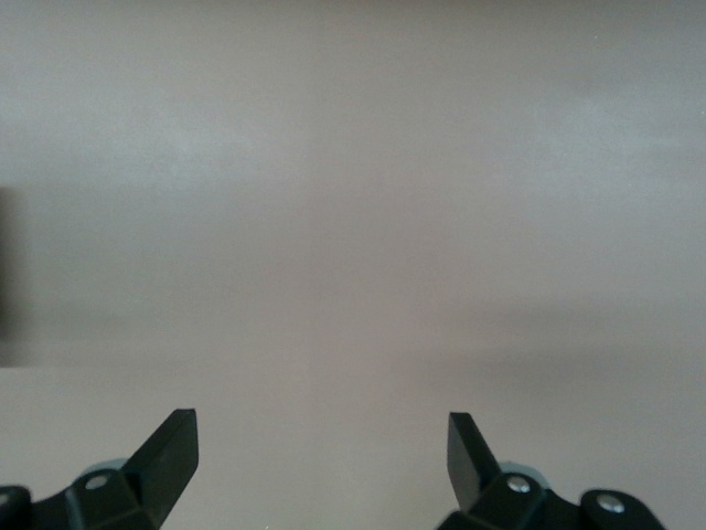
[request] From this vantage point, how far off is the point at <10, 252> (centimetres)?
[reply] about 58.1 centimetres
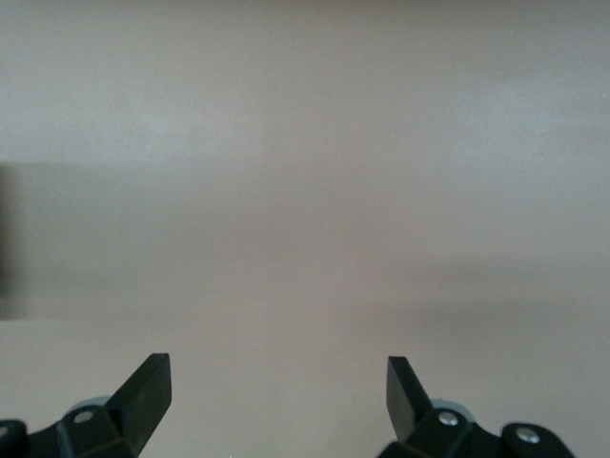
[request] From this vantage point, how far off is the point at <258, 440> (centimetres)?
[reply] about 63.0 centimetres
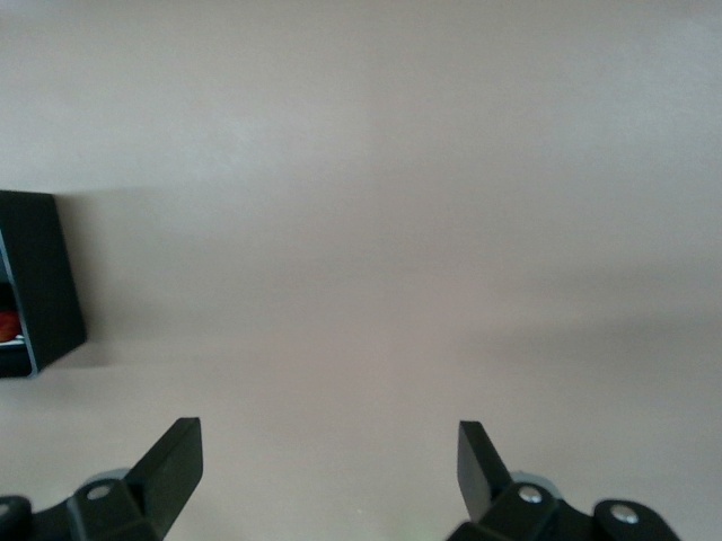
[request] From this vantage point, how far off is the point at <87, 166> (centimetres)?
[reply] about 59.0 centimetres
